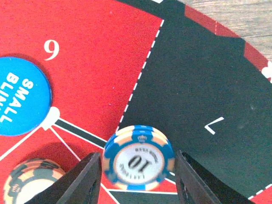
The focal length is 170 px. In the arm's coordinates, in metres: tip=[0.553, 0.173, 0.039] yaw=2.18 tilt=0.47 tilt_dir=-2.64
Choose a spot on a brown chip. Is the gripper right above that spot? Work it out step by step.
Brown chip: at (29, 179)
Where the gripper would land: (138, 161)
Offset right in the picture ≈ -0.062 m
Offset up in the picture ≈ -0.010 m
Picture right, in the arm's axes = (cos(yaw), sin(yaw)) = (cos(2.18), sin(2.18)) = (-0.572, 0.820)
Picture up, in the arm's axes = (-sin(yaw), cos(yaw)) = (-0.820, -0.572)
Move = offset right · picture right + offset up · picture up = -0.062 · (-0.572, 0.820) + (-0.010) · (-0.820, -0.572) = (0.044, -0.045) m
New position = tip + move = (0.553, 0.173) + (0.044, -0.045) = (0.597, 0.128) m
Length of the move = √(0.044² + (-0.045)²) = 0.063 m
Lined up (within 0.02 m)? 0.063 ≥ 0.02, so no
